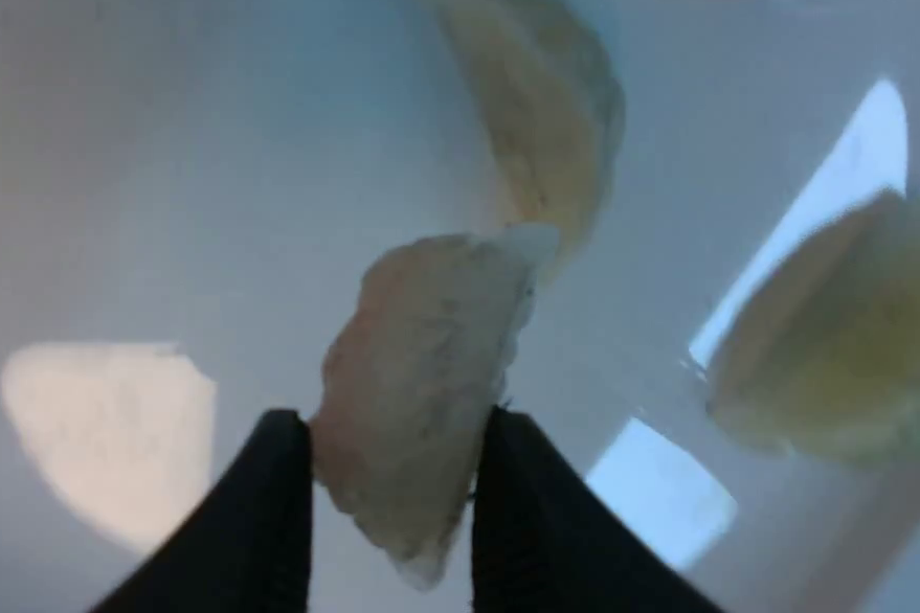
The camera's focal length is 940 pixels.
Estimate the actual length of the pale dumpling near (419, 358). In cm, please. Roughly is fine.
4
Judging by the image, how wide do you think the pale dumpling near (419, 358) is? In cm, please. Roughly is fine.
2
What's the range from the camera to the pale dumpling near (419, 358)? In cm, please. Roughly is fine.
11
